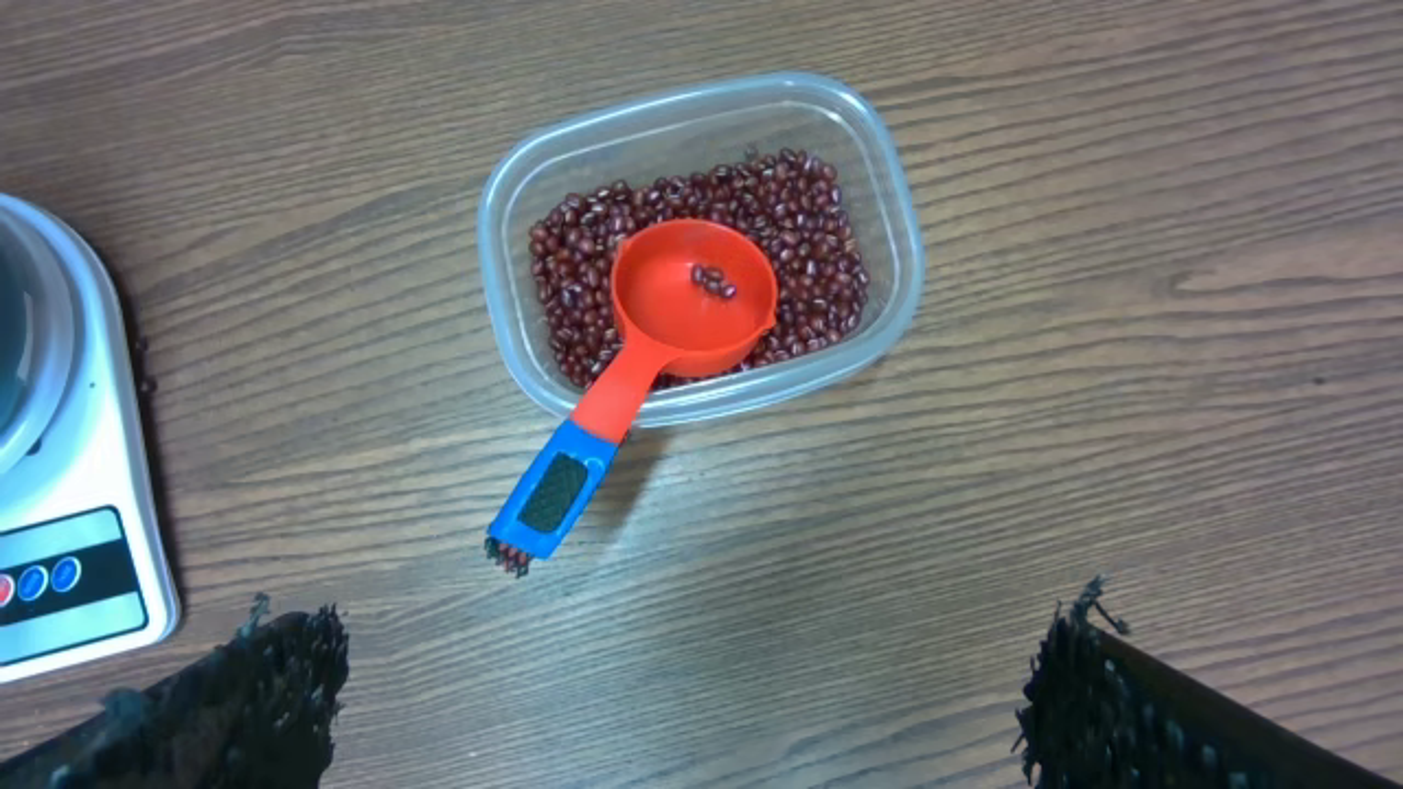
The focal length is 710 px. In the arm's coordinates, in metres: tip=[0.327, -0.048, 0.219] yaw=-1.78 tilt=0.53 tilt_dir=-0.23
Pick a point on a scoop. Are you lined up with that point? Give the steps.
Scoop: at (689, 329)
Going straight down, the gripper lands at: (691, 521)
Error right in the picture: about -0.001 m
Error up in the picture: about 0.077 m
Picture right, in the arm's axes = (cos(yaw), sin(yaw)) = (cos(-1.78), sin(-1.78)) = (-0.208, -0.978)
Picture up, in the arm's axes = (-sin(yaw), cos(yaw)) = (0.978, -0.208)
Move = error right * picture right + error up * picture up = -0.001 * (-0.208, -0.978) + 0.077 * (0.978, -0.208) = (0.076, -0.015) m
Goal = tip + move = (0.327, -0.048) + (0.076, -0.015) = (0.403, -0.063) m
Length of the move = sqrt(0.076^2 + (-0.015)^2) = 0.077 m
Lined up (within 0.02 m)? 0.077 >= 0.02, so no
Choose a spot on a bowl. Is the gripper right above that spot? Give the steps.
Bowl: at (689, 130)
Going straight down, the gripper lands at: (691, 521)
Error right in the picture: about -0.001 m
Error up in the picture: about 0.156 m
Picture right, in the arm's axes = (cos(yaw), sin(yaw)) = (cos(-1.78), sin(-1.78)) = (-0.208, -0.978)
Picture up, in the arm's axes = (-sin(yaw), cos(yaw)) = (0.978, -0.208)
Move = error right * picture right + error up * picture up = -0.001 * (-0.208, -0.978) + 0.156 * (0.978, -0.208) = (0.153, -0.031) m
Goal = tip + move = (0.327, -0.048) + (0.153, -0.031) = (0.480, -0.079) m
Length of the move = sqrt(0.153^2 + (-0.031)^2) = 0.156 m
Lined up (within 0.02 m)? 0.156 >= 0.02, so no
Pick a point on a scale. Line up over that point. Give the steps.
Scale: at (90, 605)
Going straight down, the gripper lands at: (691, 521)
Error right in the picture: about -0.257 m
Error up in the picture: about -0.035 m
Picture right, in the arm's axes = (cos(yaw), sin(yaw)) = (cos(-1.78), sin(-1.78)) = (-0.208, -0.978)
Picture up, in the arm's axes = (-sin(yaw), cos(yaw)) = (0.978, -0.208)
Move = error right * picture right + error up * picture up = -0.257 * (-0.208, -0.978) + (-0.035) * (0.978, -0.208) = (0.019, 0.259) m
Goal = tip + move = (0.327, -0.048) + (0.019, 0.259) = (0.346, 0.211) m
Length of the move = sqrt(0.019^2 + 0.259^2) = 0.260 m
Lined up before moving (within 0.02 m)? 0.260 >= 0.02, so no
